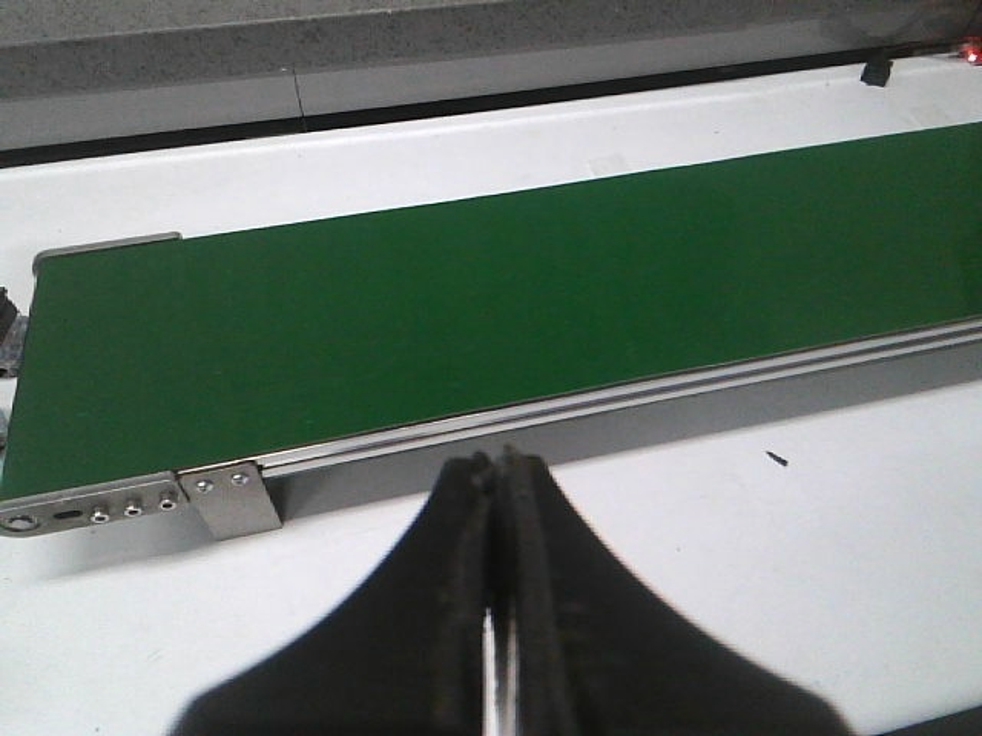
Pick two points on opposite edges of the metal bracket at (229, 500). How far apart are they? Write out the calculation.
Actual size ≈ 3.3 cm
Opposite edges: (195, 507), (267, 493)
Apparent size = √((267 - 195)² + (507 - 493)²) = 73 px
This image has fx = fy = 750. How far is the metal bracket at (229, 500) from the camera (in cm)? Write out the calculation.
Depth = focal length · actual size / apparent size = 750 · 3.3 / 73 = 33.9 cm
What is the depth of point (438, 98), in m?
0.609
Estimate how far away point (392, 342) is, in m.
0.384
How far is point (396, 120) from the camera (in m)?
0.609
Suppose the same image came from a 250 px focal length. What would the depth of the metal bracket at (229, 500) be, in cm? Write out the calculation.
Depth = focal length · actual size / apparent size = 250 · 3.3 / 73 = 11.3 cm
